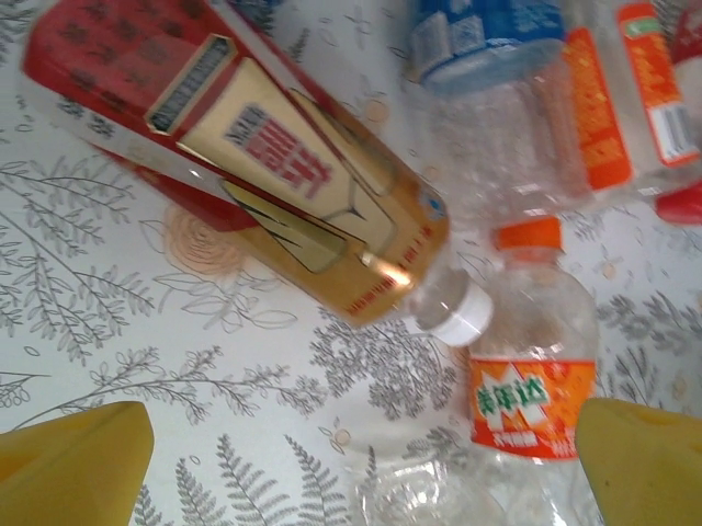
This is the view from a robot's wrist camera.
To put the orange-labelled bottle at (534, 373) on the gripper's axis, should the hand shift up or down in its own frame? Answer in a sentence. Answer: In the tool frame, the vertical direction toward the orange-labelled bottle at (534, 373) is down.
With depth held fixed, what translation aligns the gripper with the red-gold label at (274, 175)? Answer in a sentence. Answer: The alignment correction needed for the red-gold label at (274, 175) in the gripper frame is 27 mm to the left and 38 mm up.
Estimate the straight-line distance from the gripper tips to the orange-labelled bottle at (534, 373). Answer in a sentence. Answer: The gap between the jaw tips and the orange-labelled bottle at (534, 373) is about 120 mm.
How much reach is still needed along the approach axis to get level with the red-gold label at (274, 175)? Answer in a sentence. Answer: To be level with the red-gold label at (274, 175), the gripper must still advance 62 mm.
